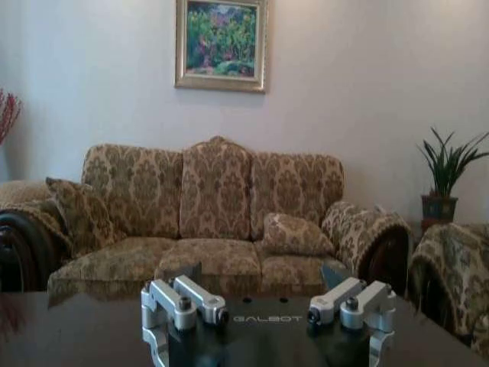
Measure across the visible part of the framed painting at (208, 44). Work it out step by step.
Physical span ≈ 79.3 cm
Edge pixels: (175, 44), (266, 46)
Apparent span = √((266 − 175)² + (46 − 44)²) = 91 px
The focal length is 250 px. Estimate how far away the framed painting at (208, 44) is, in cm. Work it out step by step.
Distance = focal length × physical span ÷ apparent span = 250 × 79.3 ÷ 91 = 217.9 cm
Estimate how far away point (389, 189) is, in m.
2.343
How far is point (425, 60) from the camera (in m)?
2.317
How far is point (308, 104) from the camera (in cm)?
227.4
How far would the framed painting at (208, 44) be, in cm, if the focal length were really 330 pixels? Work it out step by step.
Distance = focal length × physical span ÷ apparent span = 330 × 79.3 ÷ 91 = 287.6 cm
